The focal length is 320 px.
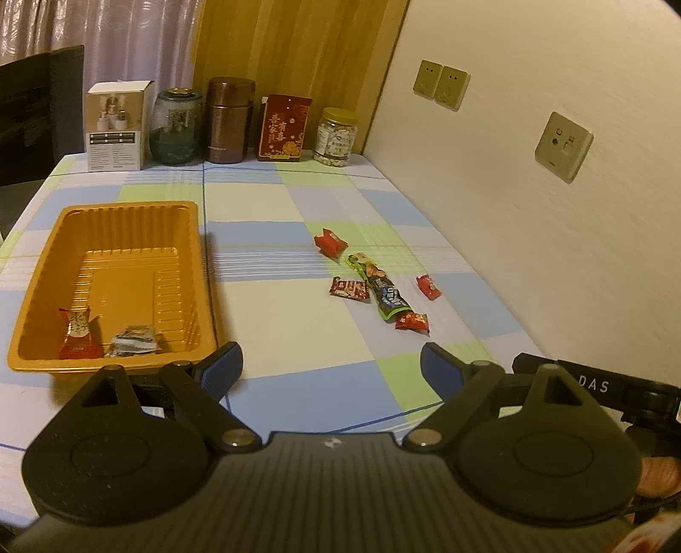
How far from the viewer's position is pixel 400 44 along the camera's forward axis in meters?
0.696

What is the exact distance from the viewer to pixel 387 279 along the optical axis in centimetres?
45.0

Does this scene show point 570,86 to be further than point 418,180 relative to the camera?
No

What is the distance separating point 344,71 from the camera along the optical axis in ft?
2.381

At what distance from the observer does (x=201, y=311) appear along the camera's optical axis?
28.6 cm

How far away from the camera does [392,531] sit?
0.119ft

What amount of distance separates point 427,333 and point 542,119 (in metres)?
0.400

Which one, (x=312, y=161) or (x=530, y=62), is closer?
(x=530, y=62)

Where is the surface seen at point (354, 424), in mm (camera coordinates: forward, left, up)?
(296, -24, -158)

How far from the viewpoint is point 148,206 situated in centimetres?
39.3

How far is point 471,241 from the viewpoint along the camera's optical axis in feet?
1.916

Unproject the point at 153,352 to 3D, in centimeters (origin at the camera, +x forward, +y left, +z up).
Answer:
(24.2, 15.7, -7.4)

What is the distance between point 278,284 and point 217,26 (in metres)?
0.618

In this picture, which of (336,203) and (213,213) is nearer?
(213,213)

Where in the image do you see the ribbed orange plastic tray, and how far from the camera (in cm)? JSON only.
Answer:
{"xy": [128, 213], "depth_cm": 38.2}

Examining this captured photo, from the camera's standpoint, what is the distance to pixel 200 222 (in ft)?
1.638

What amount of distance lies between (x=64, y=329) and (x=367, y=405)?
1.176 ft

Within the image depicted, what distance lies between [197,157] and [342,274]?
1.556 feet
